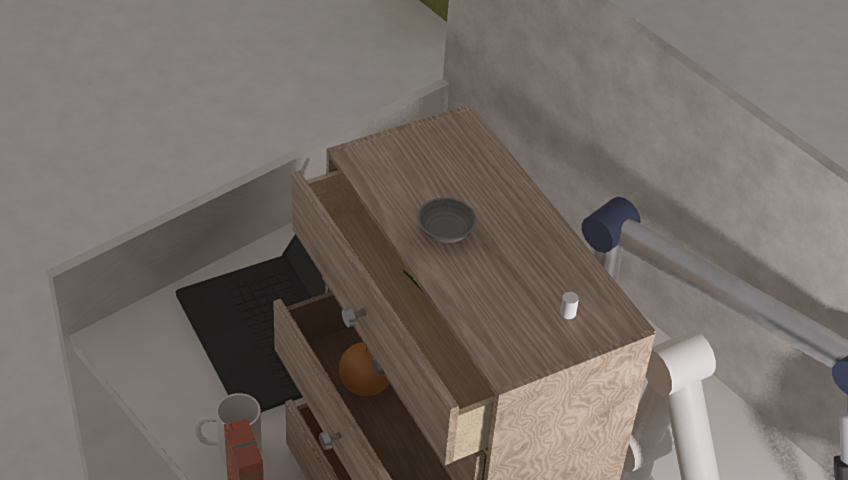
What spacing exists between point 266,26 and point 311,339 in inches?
101.81

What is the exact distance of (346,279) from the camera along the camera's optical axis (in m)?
2.06

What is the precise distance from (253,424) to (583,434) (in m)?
0.66

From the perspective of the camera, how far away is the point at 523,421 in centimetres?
193.0

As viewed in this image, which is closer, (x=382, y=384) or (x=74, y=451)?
(x=382, y=384)

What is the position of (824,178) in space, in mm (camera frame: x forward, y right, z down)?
(2296, 601, -92)

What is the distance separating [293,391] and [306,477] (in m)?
0.18

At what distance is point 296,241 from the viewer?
284.0 cm

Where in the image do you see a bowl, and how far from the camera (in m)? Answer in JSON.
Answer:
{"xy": [446, 219], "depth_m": 2.063}

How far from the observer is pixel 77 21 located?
4.79 m

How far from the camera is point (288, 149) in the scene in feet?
14.52

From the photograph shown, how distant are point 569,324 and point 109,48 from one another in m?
3.07

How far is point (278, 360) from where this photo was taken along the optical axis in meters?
2.69

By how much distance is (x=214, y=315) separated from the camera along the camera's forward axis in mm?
2755

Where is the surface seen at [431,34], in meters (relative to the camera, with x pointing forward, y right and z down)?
(4.836, 0.024, -0.650)

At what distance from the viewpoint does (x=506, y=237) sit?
2.05 metres

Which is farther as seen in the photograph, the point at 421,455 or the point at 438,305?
the point at 421,455

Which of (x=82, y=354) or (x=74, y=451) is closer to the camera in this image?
(x=82, y=354)
